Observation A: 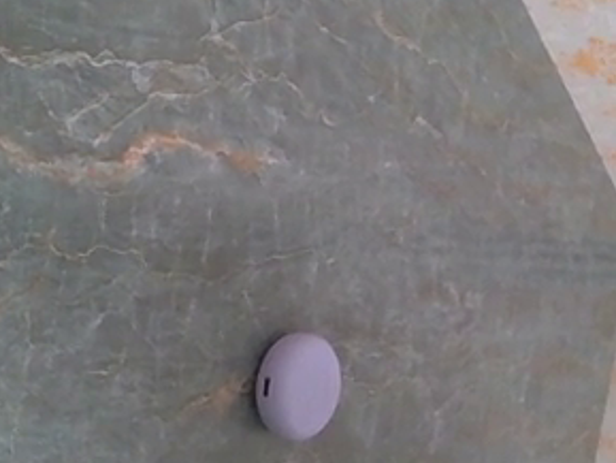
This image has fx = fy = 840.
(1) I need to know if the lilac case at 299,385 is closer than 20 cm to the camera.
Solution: no
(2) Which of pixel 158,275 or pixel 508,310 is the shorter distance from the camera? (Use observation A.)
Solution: pixel 158,275
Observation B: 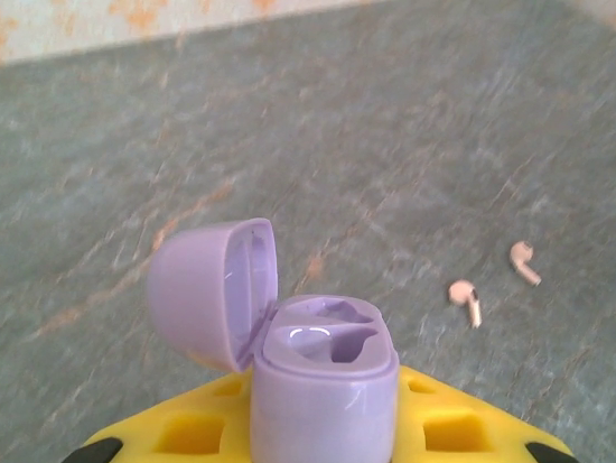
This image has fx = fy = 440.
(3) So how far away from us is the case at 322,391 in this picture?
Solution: 5.3 cm
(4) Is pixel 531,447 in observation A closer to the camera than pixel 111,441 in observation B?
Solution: no
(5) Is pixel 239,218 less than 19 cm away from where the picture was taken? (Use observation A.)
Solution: no
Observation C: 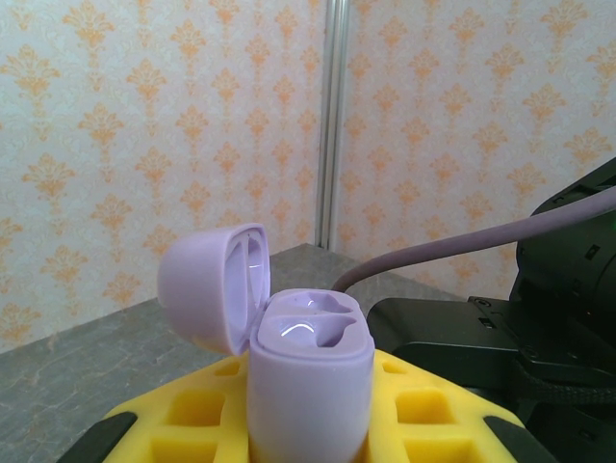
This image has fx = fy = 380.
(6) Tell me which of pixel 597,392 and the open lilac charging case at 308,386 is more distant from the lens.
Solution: pixel 597,392
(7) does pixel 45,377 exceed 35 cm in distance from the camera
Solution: yes
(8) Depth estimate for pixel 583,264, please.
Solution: 14.7 cm
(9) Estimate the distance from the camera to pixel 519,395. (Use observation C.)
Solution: 14.1 cm
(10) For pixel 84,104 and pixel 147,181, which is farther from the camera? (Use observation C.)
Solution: pixel 147,181
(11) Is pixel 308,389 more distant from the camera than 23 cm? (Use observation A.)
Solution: yes
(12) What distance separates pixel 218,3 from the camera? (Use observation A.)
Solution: 34.7 cm
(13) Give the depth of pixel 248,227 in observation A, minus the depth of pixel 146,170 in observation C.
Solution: -21.2 cm
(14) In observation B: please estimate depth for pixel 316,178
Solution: 37.0 cm
